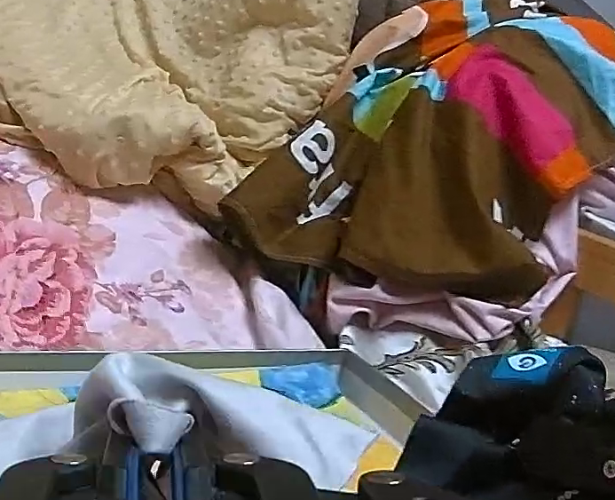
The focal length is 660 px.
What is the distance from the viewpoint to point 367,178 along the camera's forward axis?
2.097ft

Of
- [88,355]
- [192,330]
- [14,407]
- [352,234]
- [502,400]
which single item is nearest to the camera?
[502,400]

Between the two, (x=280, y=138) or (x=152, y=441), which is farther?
(x=280, y=138)

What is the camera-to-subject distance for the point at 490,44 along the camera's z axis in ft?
2.165

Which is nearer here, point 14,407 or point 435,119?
point 14,407

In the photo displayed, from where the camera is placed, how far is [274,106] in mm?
707

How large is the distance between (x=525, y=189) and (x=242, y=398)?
0.515 metres

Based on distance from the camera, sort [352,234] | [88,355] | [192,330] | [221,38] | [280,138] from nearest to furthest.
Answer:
1. [88,355]
2. [192,330]
3. [352,234]
4. [280,138]
5. [221,38]

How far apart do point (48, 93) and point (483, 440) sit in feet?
1.762

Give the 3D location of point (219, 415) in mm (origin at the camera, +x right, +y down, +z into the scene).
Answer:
(-19, 37, 147)

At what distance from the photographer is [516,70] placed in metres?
0.636

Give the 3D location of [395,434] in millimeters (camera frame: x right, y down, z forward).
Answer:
(68, 133, 474)

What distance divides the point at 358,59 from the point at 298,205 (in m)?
0.200

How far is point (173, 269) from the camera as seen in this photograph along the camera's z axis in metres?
0.623

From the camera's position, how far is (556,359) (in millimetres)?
214

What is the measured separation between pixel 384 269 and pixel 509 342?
13.4 centimetres

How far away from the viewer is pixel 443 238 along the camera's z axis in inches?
23.11

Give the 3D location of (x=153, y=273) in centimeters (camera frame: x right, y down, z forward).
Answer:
(-14.0, 2.2, 59.8)

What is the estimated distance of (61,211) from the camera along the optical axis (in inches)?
22.72

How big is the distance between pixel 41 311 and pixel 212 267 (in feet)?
0.638

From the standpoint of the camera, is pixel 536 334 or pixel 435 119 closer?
pixel 536 334

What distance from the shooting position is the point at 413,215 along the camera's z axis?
597mm

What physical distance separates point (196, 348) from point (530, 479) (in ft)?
1.248
